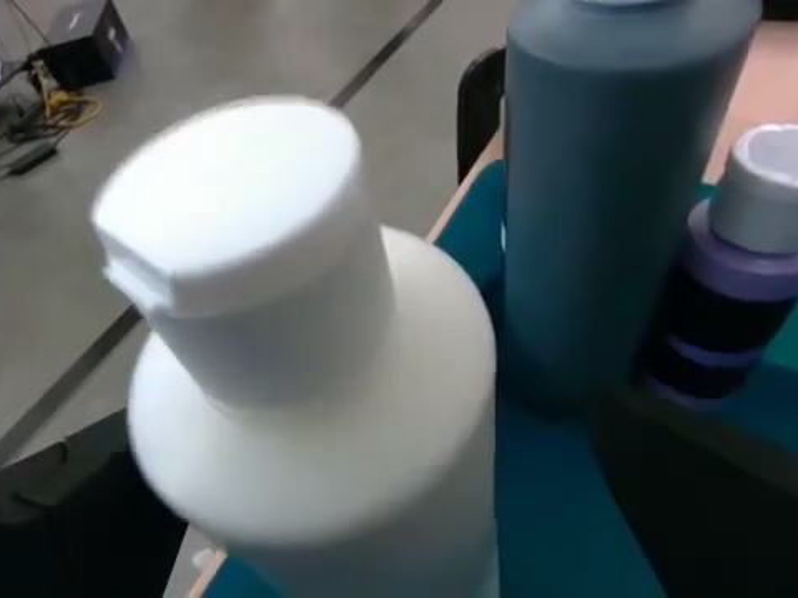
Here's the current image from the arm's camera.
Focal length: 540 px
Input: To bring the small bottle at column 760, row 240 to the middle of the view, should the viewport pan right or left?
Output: Right.
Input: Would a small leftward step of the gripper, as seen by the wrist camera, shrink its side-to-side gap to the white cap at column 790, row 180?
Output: No.
